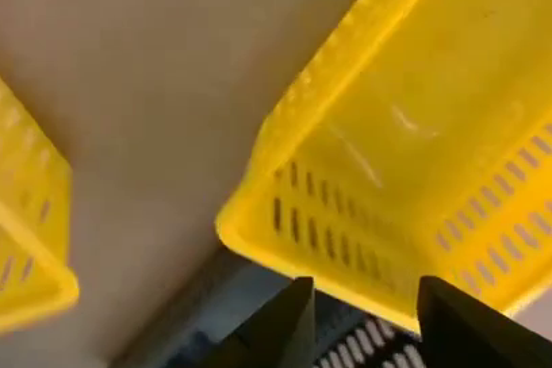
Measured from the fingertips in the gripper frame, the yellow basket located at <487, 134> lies 51 mm right, 29 mm up and 87 mm forward.
